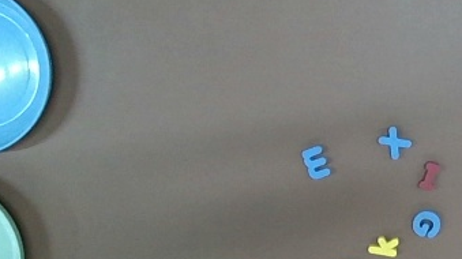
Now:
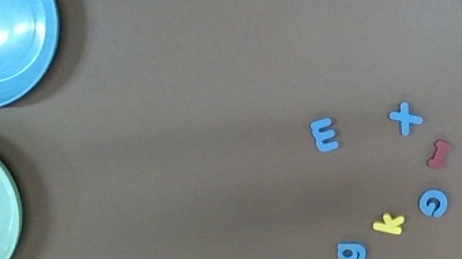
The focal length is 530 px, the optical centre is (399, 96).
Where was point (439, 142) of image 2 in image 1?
[429, 164]
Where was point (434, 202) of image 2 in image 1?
[427, 223]
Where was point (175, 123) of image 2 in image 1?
[169, 158]
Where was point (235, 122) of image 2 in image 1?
[228, 154]
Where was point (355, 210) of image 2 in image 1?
[350, 235]
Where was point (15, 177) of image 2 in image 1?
[16, 220]
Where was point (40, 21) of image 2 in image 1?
[33, 64]
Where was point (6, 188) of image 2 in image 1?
[7, 231]
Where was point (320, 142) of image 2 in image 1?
[312, 170]
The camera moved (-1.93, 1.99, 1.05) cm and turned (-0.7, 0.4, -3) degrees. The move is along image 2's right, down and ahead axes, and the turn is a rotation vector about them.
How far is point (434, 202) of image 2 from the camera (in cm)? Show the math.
Same point in image 1: (427, 223)
Lens distortion: small
With the camera's turn undone = (427, 223) rotated by (0.7, -0.4, 3) degrees = (417, 217)
Parallax in x = 417 - 434 = -17 px
Pixels from centre = 417 - 399 = 18 px
Depth = (focal length * move right - pixels from centre * move ahead) / parallax = (530 * (-1.93) - 18 * 1.05) / (-17) = (-1022.9 - 18.9) / (-17) = -1041.8 / (-17) = 61.3 cm
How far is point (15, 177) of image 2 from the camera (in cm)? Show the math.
Same point in image 1: (16, 220)
Lens distortion: too large to triangulate
Depth by eye ~ 61.6 cm
